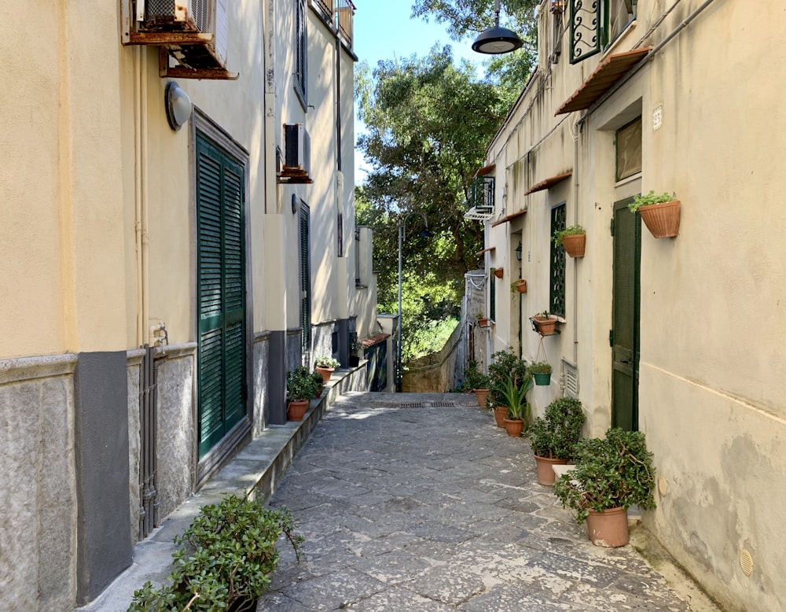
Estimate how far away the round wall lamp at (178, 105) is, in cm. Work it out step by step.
Edge pixels: (174, 81), (177, 130)
Physical span ≈ 30.7 cm
Span in pixels = √((177 - 174)² + (130 - 81)²) = 49 px
Focal length ≈ 640 px
Distance from the camera = focal length × physical span / span in pixels = 640 × 30.7 / 49 = 401.0 cm
